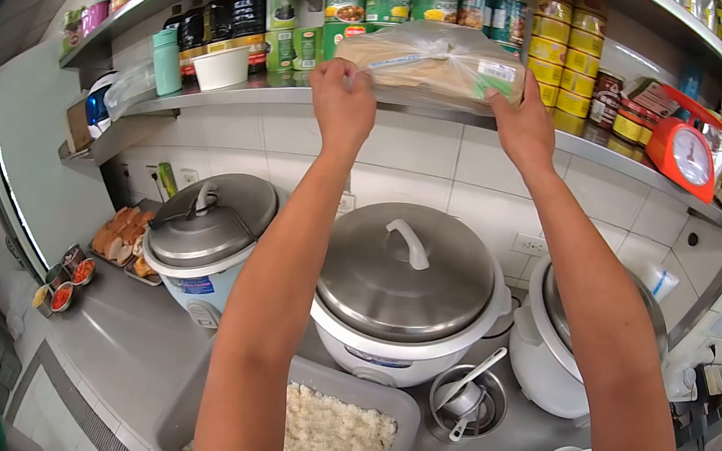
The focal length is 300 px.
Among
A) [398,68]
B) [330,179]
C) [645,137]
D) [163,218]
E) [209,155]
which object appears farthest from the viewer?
[209,155]

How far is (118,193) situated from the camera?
1240mm

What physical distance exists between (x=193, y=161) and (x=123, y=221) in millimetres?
514

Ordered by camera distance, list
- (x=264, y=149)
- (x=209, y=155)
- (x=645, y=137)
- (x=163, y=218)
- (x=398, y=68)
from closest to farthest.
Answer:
(x=398, y=68) < (x=645, y=137) < (x=163, y=218) < (x=264, y=149) < (x=209, y=155)

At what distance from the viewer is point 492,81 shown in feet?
1.089

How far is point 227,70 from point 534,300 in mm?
839

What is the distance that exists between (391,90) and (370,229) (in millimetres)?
343

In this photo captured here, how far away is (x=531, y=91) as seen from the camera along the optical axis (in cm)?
29.8

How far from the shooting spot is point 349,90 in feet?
1.087

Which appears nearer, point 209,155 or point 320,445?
point 320,445

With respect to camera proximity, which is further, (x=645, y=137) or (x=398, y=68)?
(x=645, y=137)

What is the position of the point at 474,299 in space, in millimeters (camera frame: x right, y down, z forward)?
(240, 154, 585)

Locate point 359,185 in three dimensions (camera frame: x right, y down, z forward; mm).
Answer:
(-4, -124, 928)

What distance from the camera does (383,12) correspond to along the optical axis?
51.5cm

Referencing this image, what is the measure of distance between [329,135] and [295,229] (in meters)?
0.116

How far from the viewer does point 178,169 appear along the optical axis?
112.9cm

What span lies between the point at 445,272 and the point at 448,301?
6.4 centimetres

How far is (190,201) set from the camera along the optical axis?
0.675 meters

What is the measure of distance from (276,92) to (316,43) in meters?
0.236

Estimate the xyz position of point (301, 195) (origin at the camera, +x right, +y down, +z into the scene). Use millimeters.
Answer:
(-60, -30, 297)

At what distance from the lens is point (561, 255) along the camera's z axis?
9.47 inches

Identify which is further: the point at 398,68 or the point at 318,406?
the point at 318,406

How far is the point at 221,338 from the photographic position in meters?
0.230
